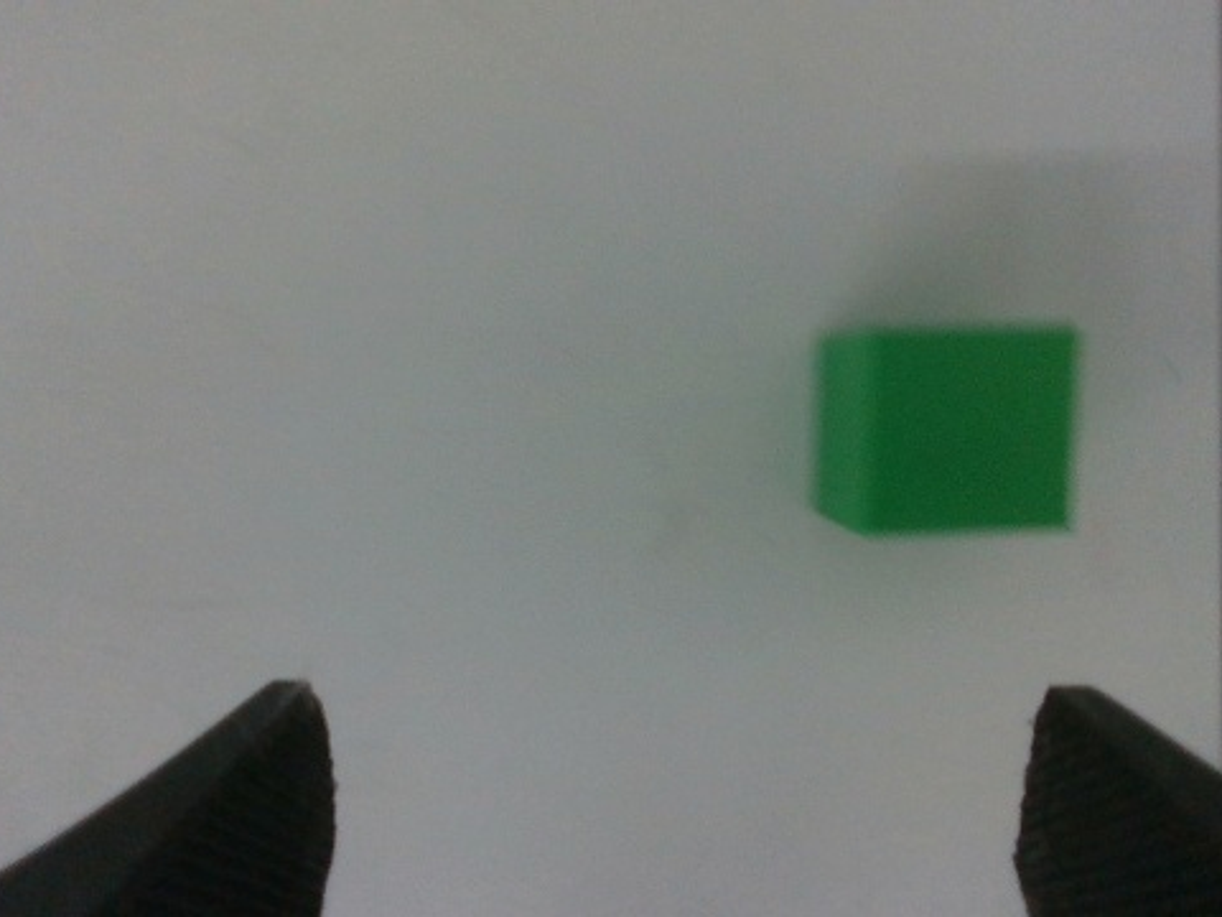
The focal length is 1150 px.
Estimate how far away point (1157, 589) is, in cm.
31.9
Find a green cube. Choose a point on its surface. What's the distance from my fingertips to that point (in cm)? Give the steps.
Where the fingertips would meet: pixel (670, 774), depth ≈ 11.9 cm
Green cube: pixel (948, 398), depth ≈ 26.2 cm
Forward = object depth - fingertip depth = 26.2 - 11.9 = 14.3 cm
Right of the fingertips ≈ 7.2 cm
Down from the fingertips ≈ -4.7 cm
Distance = √(forward² + right² + down²) = √(14.3² + 7.2² + (-4.7)²) = 16.7 cm
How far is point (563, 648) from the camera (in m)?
0.308
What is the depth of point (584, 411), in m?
0.305
